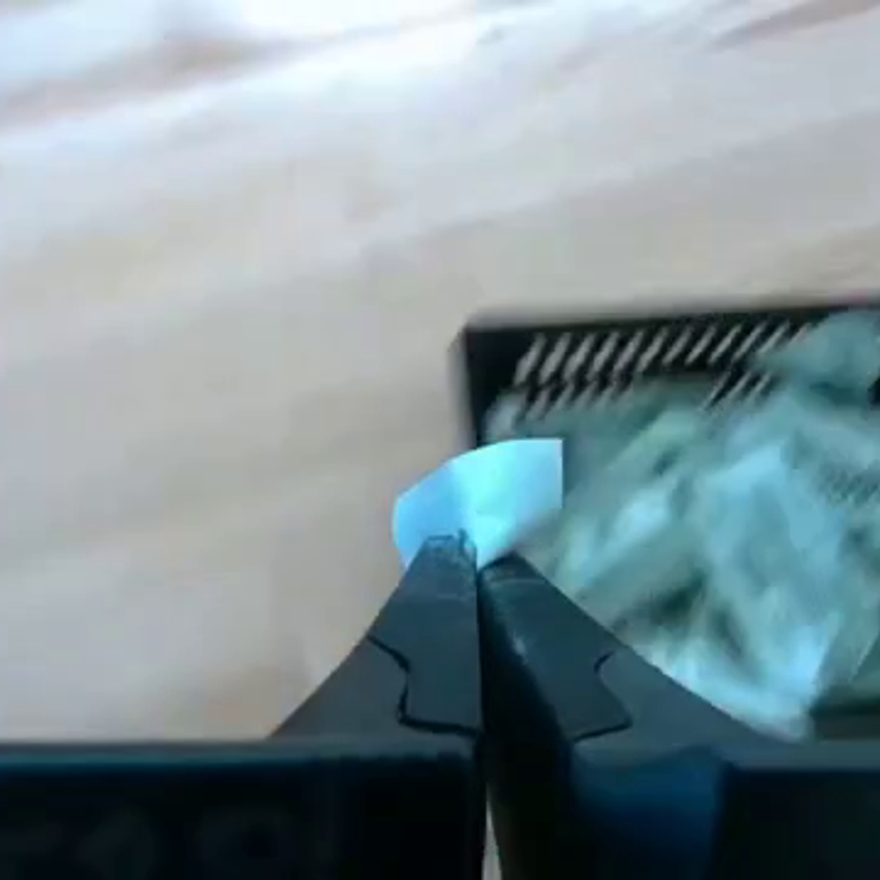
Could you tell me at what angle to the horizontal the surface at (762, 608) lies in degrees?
9°
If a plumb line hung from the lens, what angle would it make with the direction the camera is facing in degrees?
19°
